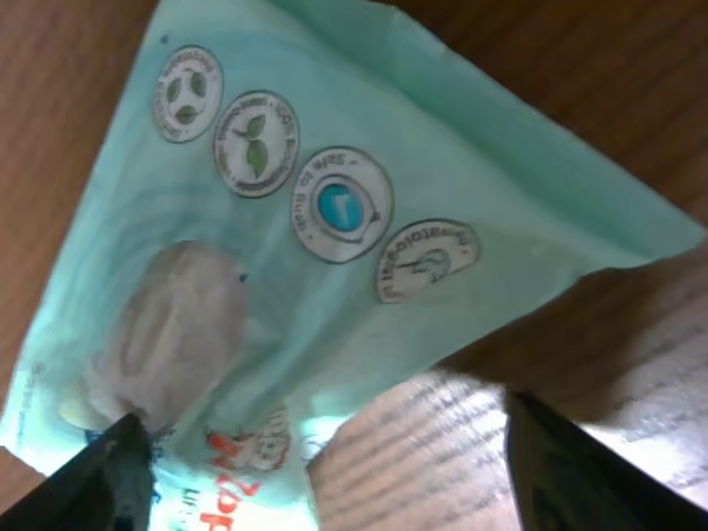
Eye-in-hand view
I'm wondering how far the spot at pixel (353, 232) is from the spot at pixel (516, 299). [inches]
1.0 in

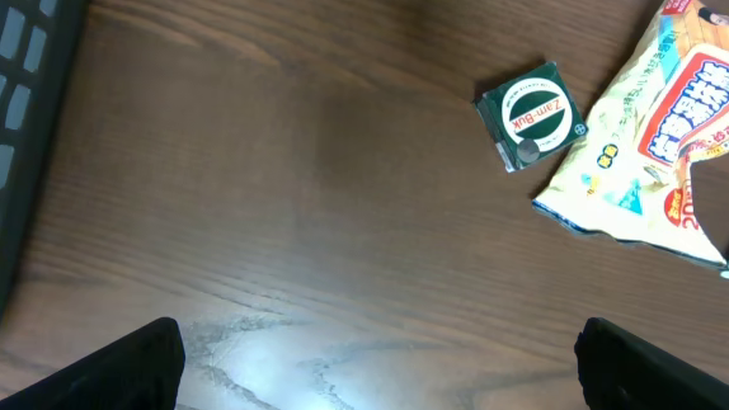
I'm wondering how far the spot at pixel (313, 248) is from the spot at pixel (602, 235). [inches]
9.1 in

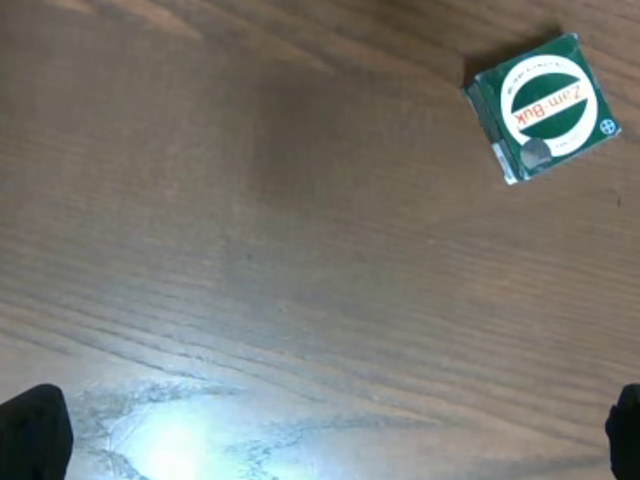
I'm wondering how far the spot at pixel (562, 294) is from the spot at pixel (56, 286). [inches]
11.0 in

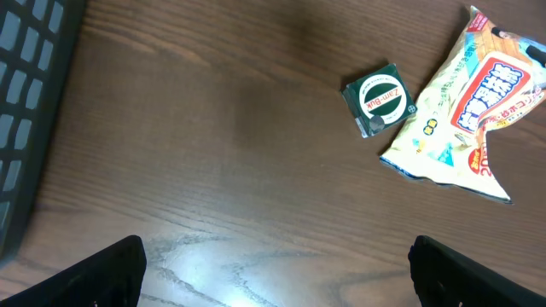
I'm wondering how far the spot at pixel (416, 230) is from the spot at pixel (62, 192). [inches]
15.6 in

